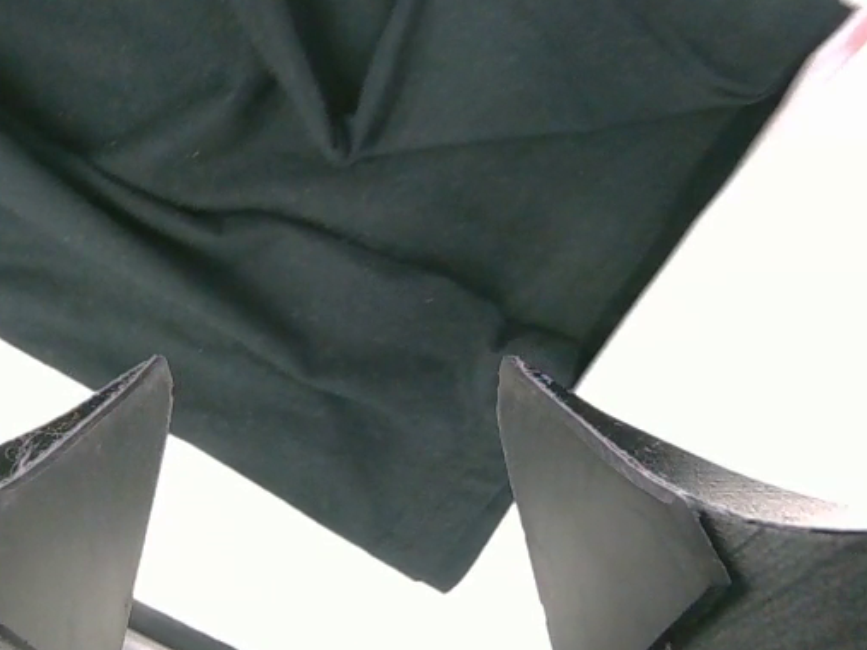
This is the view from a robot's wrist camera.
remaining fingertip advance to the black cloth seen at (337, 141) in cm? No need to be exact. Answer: Approximately 10cm.
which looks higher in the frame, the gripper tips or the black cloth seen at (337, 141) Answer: The black cloth seen at (337, 141).
